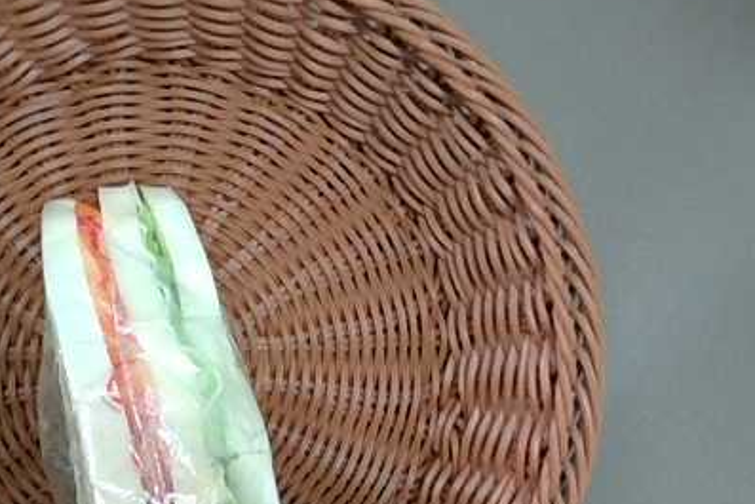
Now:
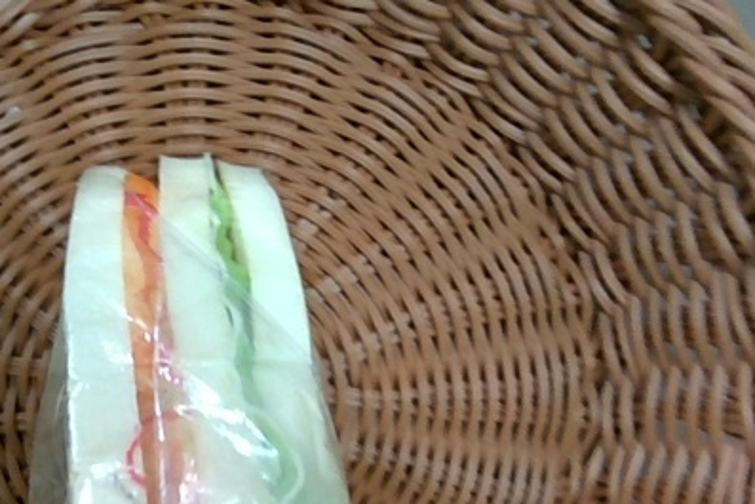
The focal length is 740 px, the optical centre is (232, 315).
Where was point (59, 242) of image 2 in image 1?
[33, 258]
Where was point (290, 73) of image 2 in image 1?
[185, 113]
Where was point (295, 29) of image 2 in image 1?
[186, 80]
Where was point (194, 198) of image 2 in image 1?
[127, 215]
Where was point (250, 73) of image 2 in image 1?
[156, 117]
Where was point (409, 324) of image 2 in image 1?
[296, 285]
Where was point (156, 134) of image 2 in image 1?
[93, 170]
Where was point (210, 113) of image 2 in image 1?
[130, 150]
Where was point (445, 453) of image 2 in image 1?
[336, 376]
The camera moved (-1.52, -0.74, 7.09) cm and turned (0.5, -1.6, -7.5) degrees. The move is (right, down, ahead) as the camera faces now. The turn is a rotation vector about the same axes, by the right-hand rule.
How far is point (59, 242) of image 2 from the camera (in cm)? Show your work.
In image 1: (33, 258)
Lens distortion: small
Corrected for the turn = (33, 258) rotated by (-0.5, 1.6, 7.5) degrees = (64, 241)
Parallax in x = 64 - 59 = 5 px, too small to triangulate
Depth ≈ 19.9 cm
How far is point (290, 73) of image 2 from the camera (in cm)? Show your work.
In image 1: (185, 113)
Lens distortion: small
Corrected for the turn = (185, 113) rotated by (-0.5, 1.6, 7.5) degrees = (232, 117)
Parallax in x = 232 - 290 = -58 px
Pixels from centre = 232 - 232 = 0 px
Depth = (focal length · move right - pixels from centre · move ahead) / parallax = (740 · (-1.52) - 0 · 7.09) / (-58) = (-1124.8 - 0) / (-58) = -1124.8 / (-58) = 19.4 cm
